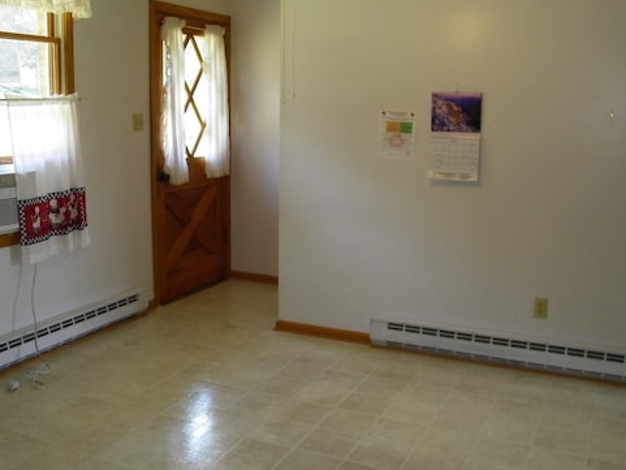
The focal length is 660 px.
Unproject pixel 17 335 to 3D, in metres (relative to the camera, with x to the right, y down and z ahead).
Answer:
(-1.65, 0.56, 3.65)

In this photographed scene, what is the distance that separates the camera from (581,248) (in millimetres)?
3671

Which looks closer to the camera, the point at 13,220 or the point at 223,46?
the point at 13,220

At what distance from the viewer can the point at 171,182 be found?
4.74m

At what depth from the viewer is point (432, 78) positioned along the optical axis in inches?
150

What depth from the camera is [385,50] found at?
3868 millimetres

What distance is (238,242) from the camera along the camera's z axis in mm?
5640

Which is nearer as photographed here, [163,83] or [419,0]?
[419,0]

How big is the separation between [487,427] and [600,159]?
1.53m

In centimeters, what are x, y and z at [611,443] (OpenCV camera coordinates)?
(132, 92, 304)

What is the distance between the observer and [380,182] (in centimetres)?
402

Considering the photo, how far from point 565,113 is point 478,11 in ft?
2.40

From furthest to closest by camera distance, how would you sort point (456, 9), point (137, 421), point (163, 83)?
point (163, 83), point (456, 9), point (137, 421)

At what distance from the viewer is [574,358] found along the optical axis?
148 inches

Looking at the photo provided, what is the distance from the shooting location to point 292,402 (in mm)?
3358

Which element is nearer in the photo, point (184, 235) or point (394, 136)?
point (394, 136)

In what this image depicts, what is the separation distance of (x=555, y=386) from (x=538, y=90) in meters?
1.58

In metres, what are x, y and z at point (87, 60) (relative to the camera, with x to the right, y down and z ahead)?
(-1.38, -1.07, 3.97)

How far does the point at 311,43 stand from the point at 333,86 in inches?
11.8

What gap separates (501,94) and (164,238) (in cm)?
256

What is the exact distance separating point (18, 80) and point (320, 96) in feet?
5.73

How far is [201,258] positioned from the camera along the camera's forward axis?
530 centimetres

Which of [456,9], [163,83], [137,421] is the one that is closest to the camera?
[137,421]
